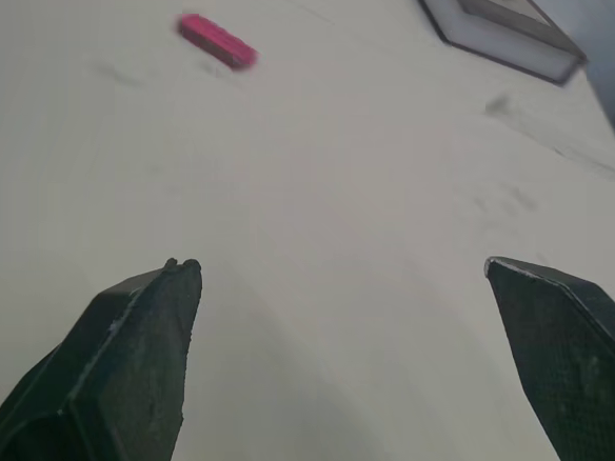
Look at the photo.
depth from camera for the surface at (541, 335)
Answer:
roughly 7.6 centimetres
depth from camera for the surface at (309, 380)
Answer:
roughly 12.7 centimetres
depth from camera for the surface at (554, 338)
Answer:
roughly 7.2 centimetres
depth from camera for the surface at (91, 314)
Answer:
roughly 6.5 centimetres
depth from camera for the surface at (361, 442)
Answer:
roughly 11.8 centimetres
